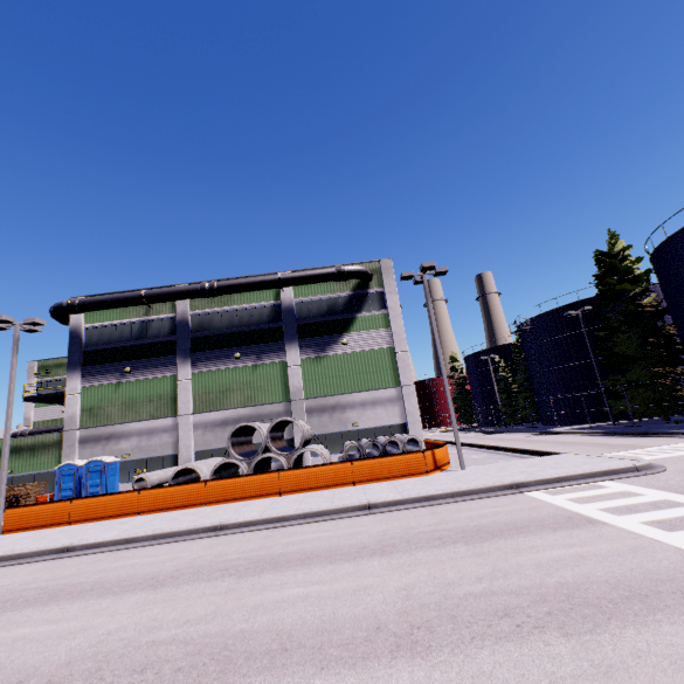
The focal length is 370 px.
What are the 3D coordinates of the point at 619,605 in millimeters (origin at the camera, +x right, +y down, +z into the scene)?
(3742, 3551, 5182)

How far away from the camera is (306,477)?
17.1 meters

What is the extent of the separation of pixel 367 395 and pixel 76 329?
2238 cm

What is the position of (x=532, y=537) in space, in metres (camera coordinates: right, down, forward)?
(4.11, 4.21, 8.22)

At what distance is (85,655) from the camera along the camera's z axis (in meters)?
5.77

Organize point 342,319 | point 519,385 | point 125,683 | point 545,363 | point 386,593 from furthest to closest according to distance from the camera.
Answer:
point 519,385 > point 545,363 > point 342,319 > point 386,593 > point 125,683

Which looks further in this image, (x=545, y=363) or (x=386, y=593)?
(x=545, y=363)

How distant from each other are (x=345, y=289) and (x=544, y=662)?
26.0m

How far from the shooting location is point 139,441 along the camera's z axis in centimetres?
2642

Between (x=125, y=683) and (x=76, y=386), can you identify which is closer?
(x=125, y=683)

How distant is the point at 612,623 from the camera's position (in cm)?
479

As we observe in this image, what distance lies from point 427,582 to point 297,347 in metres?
21.9

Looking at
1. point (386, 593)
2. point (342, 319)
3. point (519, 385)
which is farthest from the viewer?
point (519, 385)

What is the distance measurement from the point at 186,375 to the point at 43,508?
461 inches

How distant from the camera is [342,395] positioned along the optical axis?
27.1 metres

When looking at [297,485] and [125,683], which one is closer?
[125,683]

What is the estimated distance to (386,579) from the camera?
23.2ft

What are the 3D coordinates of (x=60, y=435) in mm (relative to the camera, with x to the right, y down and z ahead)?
(-19894, 6593, 26518)

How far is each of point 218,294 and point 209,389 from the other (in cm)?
702

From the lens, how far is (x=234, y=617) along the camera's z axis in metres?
6.33

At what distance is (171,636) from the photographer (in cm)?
599

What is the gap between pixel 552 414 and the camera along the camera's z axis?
41.2 meters

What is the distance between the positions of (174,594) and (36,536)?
11872 millimetres
